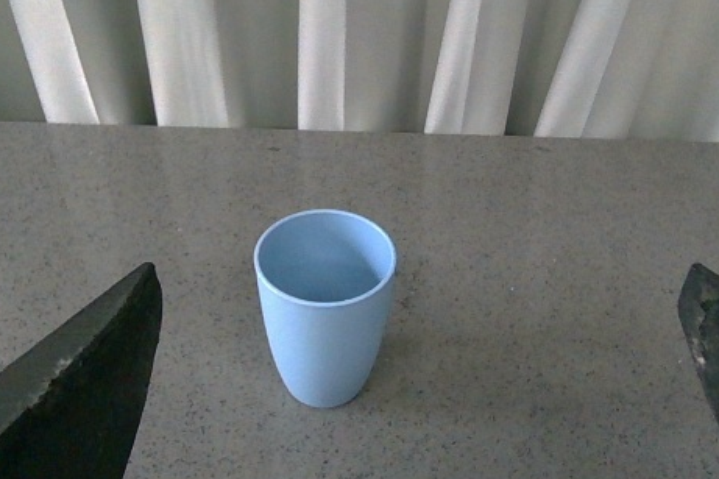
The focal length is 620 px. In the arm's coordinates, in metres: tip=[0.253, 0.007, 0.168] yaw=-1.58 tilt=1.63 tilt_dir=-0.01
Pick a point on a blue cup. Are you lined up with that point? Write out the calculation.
Blue cup: pixel (323, 308)
Spot straight below the gripper: below the picture
Error right in the picture ~ -0.021 m
Error up in the picture ~ 0.163 m
Picture right, in the arm's axes = (cos(yaw), sin(yaw)) = (cos(-1.58), sin(-1.58)) = (-0.009, -1.000)
Picture up, in the arm's axes = (-sin(yaw), cos(yaw)) = (1.000, -0.009)
Move = error right * picture right + error up * picture up = -0.021 * (-0.009, -1.000) + 0.163 * (1.000, -0.009) = (0.163, 0.020) m
Goal = tip + move = (0.253, 0.007) + (0.163, 0.020) = (0.416, 0.027) m
Distance to move = sqrt(0.163**2 + 0.020**2) = 0.164 m
Lined up (within 0.02 m)? 0.164 >= 0.02, so no
